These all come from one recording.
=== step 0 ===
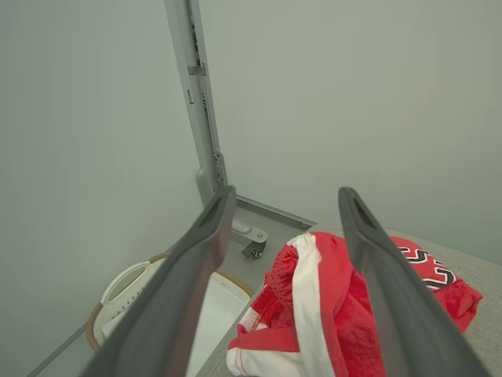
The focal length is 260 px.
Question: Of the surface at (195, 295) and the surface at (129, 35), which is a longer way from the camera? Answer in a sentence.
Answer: Of the two, the surface at (195, 295) and the surface at (129, 35), the farther is the surface at (129, 35).

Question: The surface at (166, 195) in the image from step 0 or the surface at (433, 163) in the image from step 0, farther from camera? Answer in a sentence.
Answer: Ranking the surface at (166, 195) in the image from step 0 and the surface at (433, 163) in the image from step 0 by depth, the farther comes out as the surface at (166, 195) in the image from step 0.

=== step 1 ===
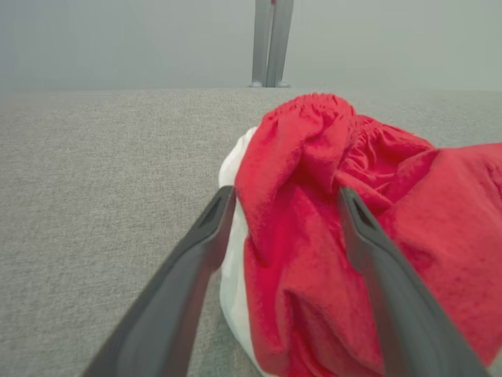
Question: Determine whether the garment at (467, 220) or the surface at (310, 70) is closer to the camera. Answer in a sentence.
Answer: Out of the garment at (467, 220) and the surface at (310, 70), closest to the camera is the garment at (467, 220).

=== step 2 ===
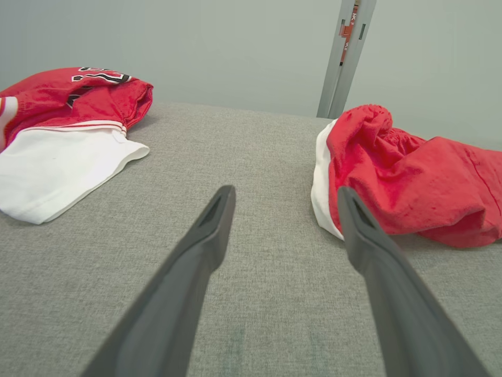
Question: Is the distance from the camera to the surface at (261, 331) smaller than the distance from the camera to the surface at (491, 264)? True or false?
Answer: true

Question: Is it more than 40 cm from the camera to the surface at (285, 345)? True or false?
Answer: false

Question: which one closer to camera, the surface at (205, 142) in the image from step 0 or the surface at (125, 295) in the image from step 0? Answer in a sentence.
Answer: Between the surface at (125, 295) in the image from step 0 and the surface at (205, 142) in the image from step 0, the nearer to the camera turns out to be the surface at (125, 295) in the image from step 0.

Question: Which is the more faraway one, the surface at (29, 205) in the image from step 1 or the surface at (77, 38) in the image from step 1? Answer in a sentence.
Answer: Looking at the surface at (29, 205) in the image from step 1 and the surface at (77, 38) in the image from step 1, the one further back is the surface at (77, 38) in the image from step 1.

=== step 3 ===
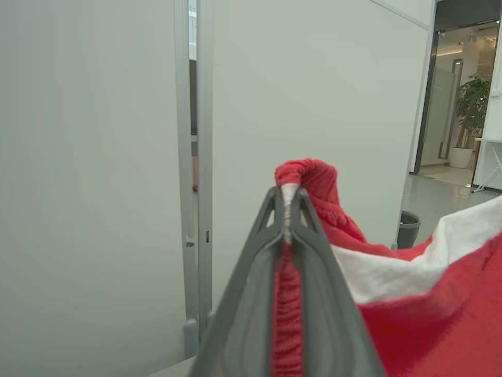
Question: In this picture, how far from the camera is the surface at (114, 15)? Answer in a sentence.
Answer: From the lens, the surface at (114, 15) is about 50.2 cm away.

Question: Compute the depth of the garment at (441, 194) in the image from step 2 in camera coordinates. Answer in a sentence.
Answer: In camera coordinates, the garment at (441, 194) in the image from step 2 has a depth of 16.9 cm.

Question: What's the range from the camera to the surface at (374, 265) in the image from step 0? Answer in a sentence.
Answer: The surface at (374, 265) in the image from step 0 sits 6.9 cm from the camera.

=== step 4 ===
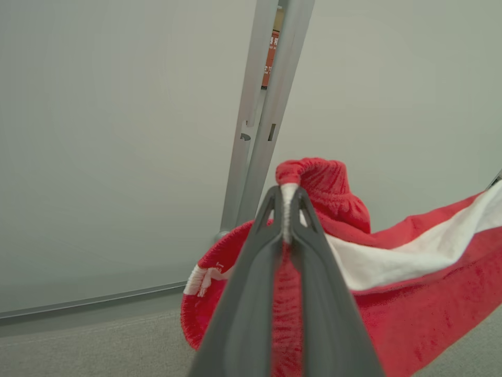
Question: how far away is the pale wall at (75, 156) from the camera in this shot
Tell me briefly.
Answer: The pale wall at (75, 156) sits 38.7 cm from the camera.

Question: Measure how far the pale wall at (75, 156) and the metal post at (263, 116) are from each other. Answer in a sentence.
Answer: From the pale wall at (75, 156) to the metal post at (263, 116) it is 28.9 cm.

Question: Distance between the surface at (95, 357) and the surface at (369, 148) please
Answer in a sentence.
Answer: The distance separating the surface at (95, 357) and the surface at (369, 148) is roughly 55.9 cm.

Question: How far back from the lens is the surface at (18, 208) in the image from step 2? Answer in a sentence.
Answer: The surface at (18, 208) in the image from step 2 lies at roughly 20.5 cm from the camera.

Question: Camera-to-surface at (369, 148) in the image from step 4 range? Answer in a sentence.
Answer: The camera is separated from the surface at (369, 148) in the image from step 4 by 53.8 cm.

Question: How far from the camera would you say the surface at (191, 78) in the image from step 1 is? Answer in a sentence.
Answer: The depth of the surface at (191, 78) in the image from step 1 is 56.8 cm.

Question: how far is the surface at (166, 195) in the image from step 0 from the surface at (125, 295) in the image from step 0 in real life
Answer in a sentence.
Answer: The surface at (125, 295) in the image from step 0 and the surface at (166, 195) in the image from step 0 sit about 24.8 cm from each other.

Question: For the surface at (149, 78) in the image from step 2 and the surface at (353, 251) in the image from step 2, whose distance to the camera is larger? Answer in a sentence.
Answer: As for the surface at (149, 78) in the image from step 2 and the surface at (353, 251) in the image from step 2, the farther away is the surface at (149, 78) in the image from step 2.

